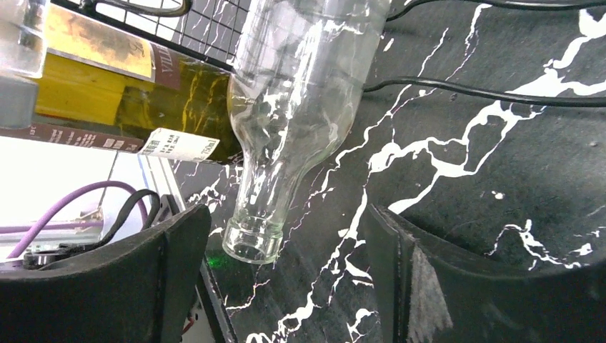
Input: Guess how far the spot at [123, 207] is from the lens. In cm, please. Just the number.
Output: 28.6
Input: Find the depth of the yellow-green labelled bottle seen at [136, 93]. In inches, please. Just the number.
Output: 6.9
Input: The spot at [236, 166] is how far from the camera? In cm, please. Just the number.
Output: 26.8
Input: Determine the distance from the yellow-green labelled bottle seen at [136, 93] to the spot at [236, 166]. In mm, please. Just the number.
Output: 107
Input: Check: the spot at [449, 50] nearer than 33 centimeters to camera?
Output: yep
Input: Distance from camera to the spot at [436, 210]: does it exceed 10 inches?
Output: nope
